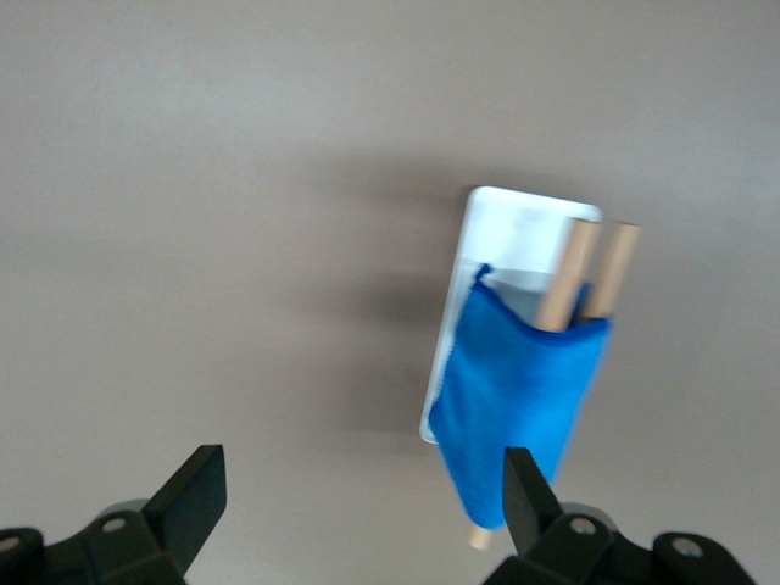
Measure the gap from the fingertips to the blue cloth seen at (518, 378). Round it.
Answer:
roughly 0.16 meters
